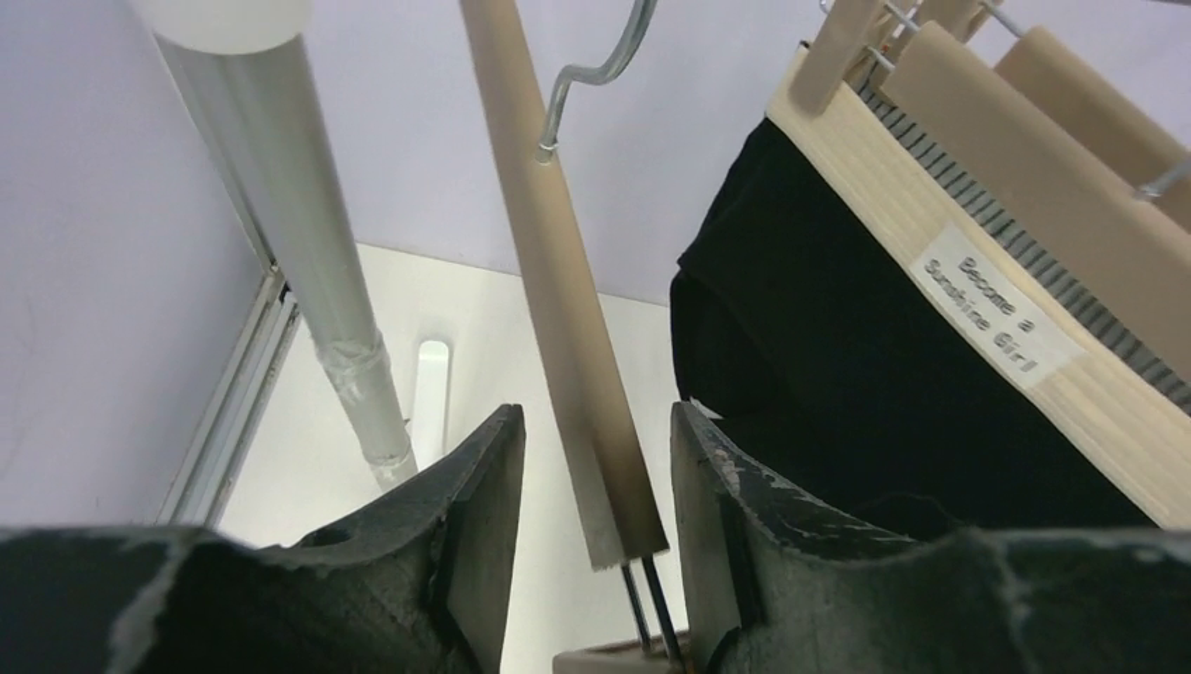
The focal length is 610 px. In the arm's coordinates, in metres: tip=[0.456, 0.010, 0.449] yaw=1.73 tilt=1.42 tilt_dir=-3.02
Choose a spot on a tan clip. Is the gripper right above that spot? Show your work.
Tan clip: at (1114, 239)
Going straight down, the gripper lands at: (597, 414)
Error right in the image ≈ 0.157 m
Error up in the image ≈ 0.059 m
Image right, in the arm's axes = (cos(yaw), sin(yaw)) = (cos(1.73), sin(1.73)) = (-0.159, 0.987)
Image up, in the arm's axes = (-sin(yaw), cos(yaw)) = (-0.987, -0.159)
Move = error right · image right + error up · image up = 0.157 · (-0.159, 0.987) + 0.059 · (-0.987, -0.159) = (-0.083, 0.146) m
New position = tip + move = (0.456, 0.010) + (-0.083, 0.146) = (0.373, 0.156) m
Distance to move = √((-0.083)² + 0.146²) = 0.168 m
Lined up (within 0.02 m)? 0.168 ≥ 0.02, so no
